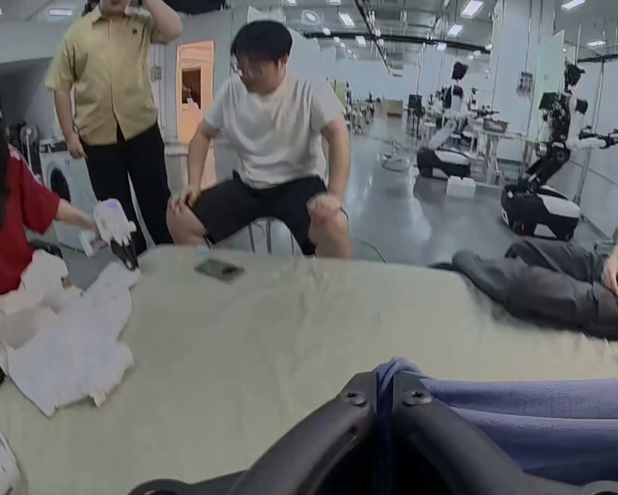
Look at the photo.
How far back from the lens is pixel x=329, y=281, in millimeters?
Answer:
Around 920 millimeters.
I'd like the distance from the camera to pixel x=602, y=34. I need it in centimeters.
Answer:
Around 365.7 centimeters.
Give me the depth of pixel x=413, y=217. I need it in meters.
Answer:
Around 2.662 meters.
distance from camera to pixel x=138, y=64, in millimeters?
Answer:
Around 1293 millimeters.
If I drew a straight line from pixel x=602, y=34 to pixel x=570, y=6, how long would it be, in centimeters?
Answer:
Around 108.9 centimeters.
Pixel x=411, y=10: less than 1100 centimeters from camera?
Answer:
Yep.
